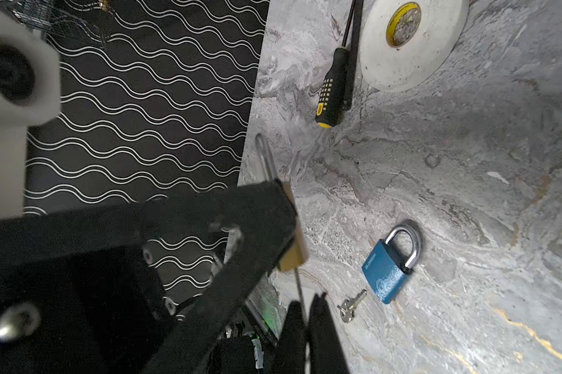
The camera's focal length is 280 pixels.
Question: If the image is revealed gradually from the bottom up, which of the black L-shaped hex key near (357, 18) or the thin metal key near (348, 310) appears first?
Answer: the thin metal key

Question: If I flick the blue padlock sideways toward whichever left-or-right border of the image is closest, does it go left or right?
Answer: right

